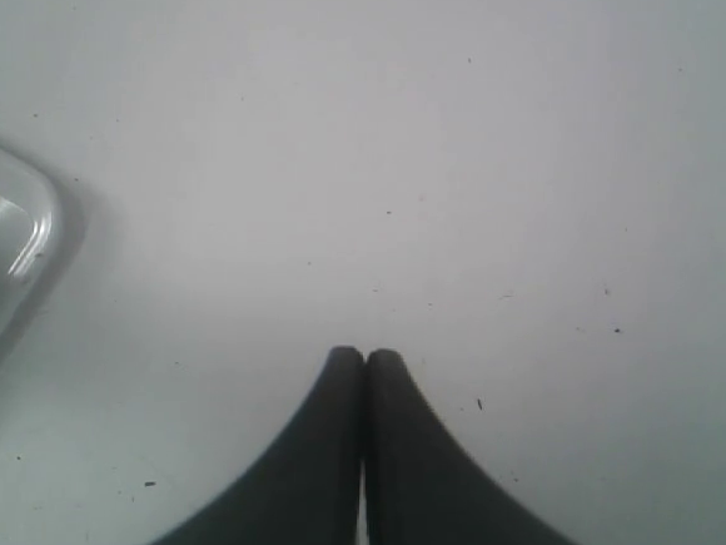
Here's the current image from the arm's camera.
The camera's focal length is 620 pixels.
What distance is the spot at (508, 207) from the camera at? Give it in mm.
About 311 mm from the camera.

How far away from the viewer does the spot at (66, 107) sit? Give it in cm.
Roughly 31.9 cm from the viewpoint.

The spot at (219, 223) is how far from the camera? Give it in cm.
I'd estimate 31.1 cm.

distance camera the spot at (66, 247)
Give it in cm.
It's about 30.9 cm away.

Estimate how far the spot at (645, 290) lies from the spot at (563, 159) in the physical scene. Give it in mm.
Approximately 76 mm.

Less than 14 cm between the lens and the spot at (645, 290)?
nope

